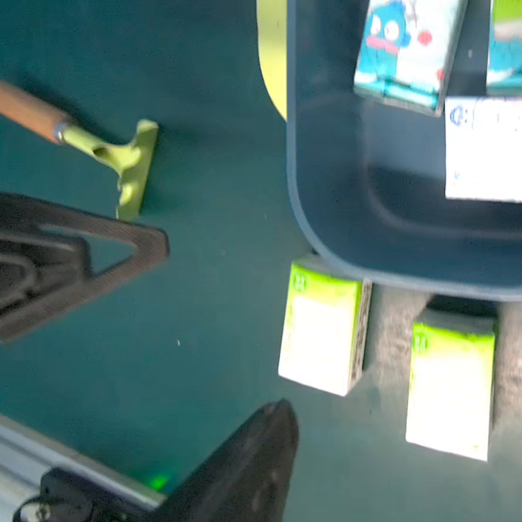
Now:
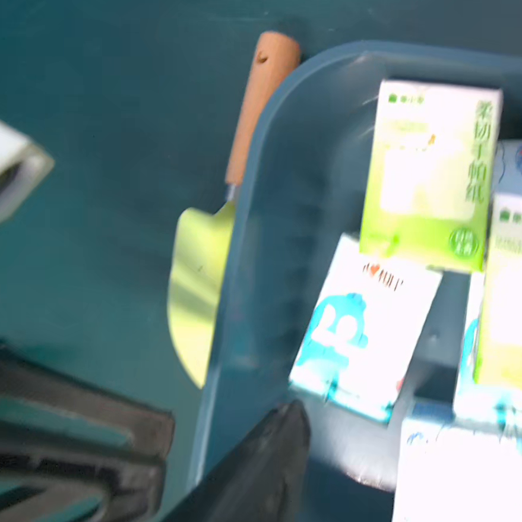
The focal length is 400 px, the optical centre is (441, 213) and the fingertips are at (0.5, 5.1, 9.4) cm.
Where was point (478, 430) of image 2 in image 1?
[508, 97]
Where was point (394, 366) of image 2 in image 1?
[434, 56]
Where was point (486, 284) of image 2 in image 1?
out of view
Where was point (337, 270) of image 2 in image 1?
out of view
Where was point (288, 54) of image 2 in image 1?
out of view
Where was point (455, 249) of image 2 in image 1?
out of view
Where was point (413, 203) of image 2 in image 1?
out of view
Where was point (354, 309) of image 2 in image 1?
[396, 14]
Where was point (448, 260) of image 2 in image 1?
out of view
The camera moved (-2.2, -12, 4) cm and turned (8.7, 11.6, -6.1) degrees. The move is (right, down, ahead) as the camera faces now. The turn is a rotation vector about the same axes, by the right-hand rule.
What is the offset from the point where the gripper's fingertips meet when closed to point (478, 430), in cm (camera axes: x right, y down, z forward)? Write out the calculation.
Same point in image 1: (508, 97)
Lens distortion: small, but non-square pixels can throw off triangulation
Estimated depth: about 19.0 cm
Right of the camera: about 1.8 cm
Down from the camera: about 9.6 cm
From the fingertips = (right, down, depth) - fingertips = (1.8, 9.6, 19.0) - (0.5, 5.1, 9.4) = (1.3, 4.5, 9.6) cm
If I closed now, would that point be between the fingertips? no
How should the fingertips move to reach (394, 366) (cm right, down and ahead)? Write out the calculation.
Same point in image 1: (434, 56)
Lens distortion: small, but non-square pixels can throw off triangulation
Estimated depth: about 18.9 cm
Right of the camera: about -2.2 cm
Down from the camera: about 6.7 cm
From the fingertips = (right, down, depth) - fingertips = (-2.2, 6.7, 18.9) - (0.5, 5.1, 9.4) = (-2.7, 1.6, 9.5) cm
If I closed now, would that point be between the fingertips? no
